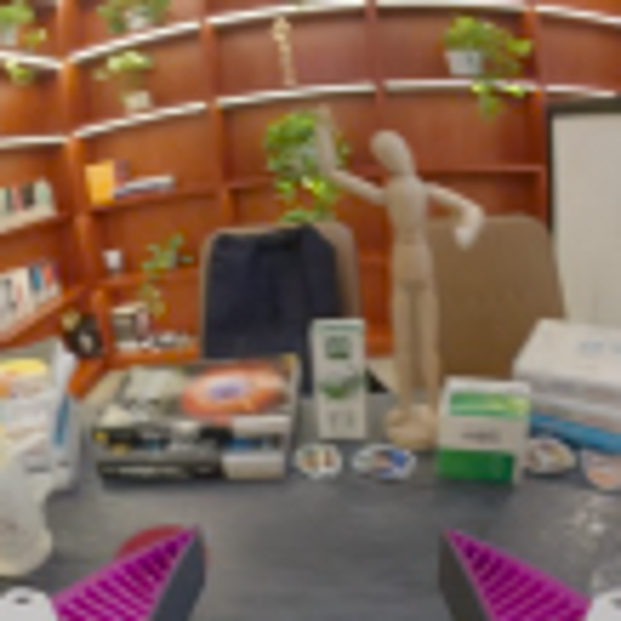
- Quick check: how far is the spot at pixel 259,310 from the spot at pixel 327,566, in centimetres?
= 79
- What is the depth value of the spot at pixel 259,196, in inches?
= 96
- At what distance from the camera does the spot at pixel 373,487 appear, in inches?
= 18
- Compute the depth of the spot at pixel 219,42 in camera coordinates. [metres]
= 2.21
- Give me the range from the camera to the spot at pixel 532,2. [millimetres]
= 1889
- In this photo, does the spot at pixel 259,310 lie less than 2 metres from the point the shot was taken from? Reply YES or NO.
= YES
